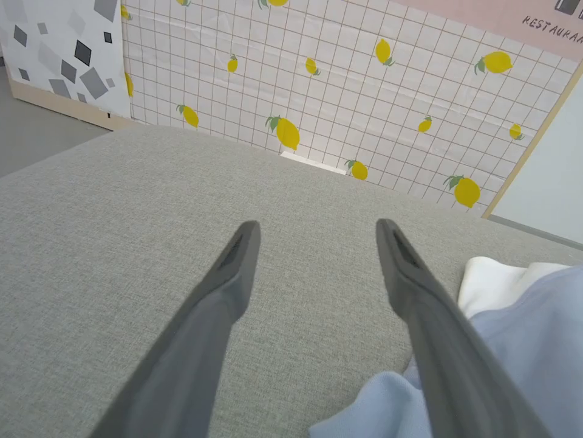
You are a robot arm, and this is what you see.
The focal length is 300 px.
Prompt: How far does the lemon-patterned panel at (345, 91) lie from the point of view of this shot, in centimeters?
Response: Approx. 81.3 centimeters

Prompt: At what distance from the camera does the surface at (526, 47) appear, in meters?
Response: Approx. 0.648 meters

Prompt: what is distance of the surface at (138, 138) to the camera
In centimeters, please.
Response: Approx. 40.8 centimeters

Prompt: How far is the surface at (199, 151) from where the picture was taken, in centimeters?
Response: Approx. 40.1 centimeters

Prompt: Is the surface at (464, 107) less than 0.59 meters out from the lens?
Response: No

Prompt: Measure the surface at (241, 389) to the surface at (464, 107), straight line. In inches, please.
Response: Approx. 33.8 inches

